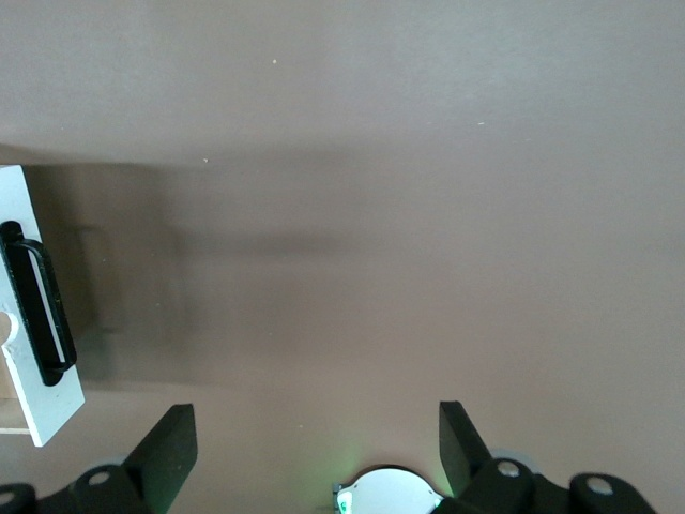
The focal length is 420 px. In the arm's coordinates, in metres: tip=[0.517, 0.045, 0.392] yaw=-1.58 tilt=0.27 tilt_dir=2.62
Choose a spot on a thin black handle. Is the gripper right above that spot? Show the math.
Thin black handle: at (15, 246)
Going straight down, the gripper lands at: (375, 198)
Error right in the image ≈ -0.374 m
Error up in the image ≈ -0.022 m
Image right, in the arm's axes = (cos(yaw), sin(yaw)) = (cos(-1.58), sin(-1.58)) = (-0.009, -1.000)
Image up, in the arm's axes = (-sin(yaw), cos(yaw)) = (1.000, -0.009)
Move = error right × image right + error up × image up = -0.374 × (-0.009, -1.000) + (-0.022) × (1.000, -0.009) = (-0.019, 0.374) m
New position = tip + move = (0.517, 0.045) + (-0.019, 0.374) = (0.498, 0.419) m
Length of the move = √((-0.019)² + 0.374²) = 0.374 m
Lined up (within 0.02 m)? 0.374 ≥ 0.02, so no
